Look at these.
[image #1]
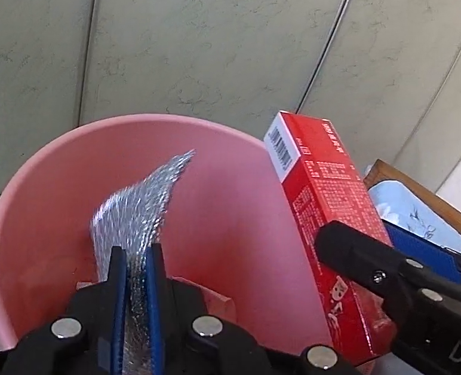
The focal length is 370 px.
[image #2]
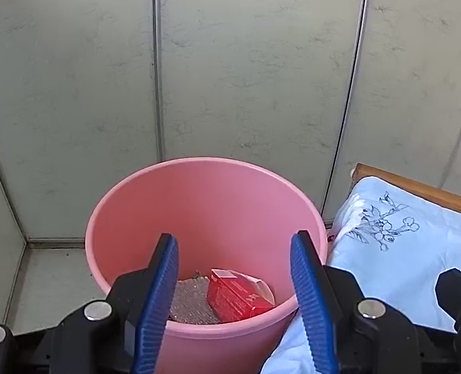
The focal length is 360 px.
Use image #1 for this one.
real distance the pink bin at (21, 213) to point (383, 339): 183mm
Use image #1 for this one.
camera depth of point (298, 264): 272mm
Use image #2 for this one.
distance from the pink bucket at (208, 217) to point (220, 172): 66mm
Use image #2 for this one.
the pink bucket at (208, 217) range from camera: 453mm
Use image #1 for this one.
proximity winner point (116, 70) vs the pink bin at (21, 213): The pink bin at (21, 213)
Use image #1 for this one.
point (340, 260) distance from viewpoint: 145mm
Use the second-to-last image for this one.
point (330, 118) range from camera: 738mm
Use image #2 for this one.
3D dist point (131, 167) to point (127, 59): 240mm
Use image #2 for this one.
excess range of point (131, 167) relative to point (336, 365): 682mm
